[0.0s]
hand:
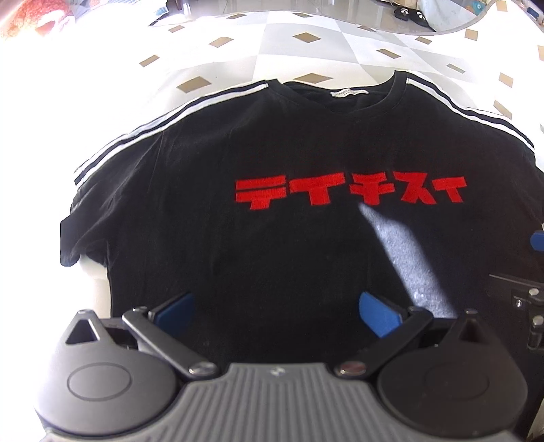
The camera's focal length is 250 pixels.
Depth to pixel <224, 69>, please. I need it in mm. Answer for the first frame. 367
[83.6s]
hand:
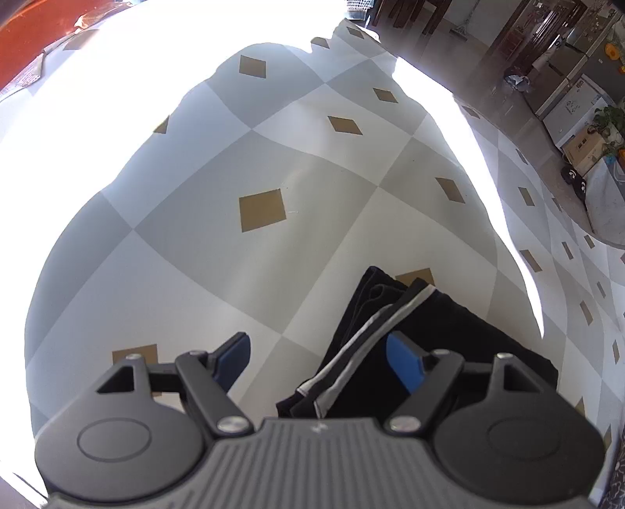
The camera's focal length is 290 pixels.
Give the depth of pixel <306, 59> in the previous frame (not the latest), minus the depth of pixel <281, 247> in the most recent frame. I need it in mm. 119
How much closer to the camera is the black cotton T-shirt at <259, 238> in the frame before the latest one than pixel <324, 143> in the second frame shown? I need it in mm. 125
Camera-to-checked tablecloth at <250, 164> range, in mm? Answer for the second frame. 294
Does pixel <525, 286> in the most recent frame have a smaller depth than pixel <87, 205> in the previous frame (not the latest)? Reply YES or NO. NO
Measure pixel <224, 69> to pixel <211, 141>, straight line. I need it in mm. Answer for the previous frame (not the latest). 226
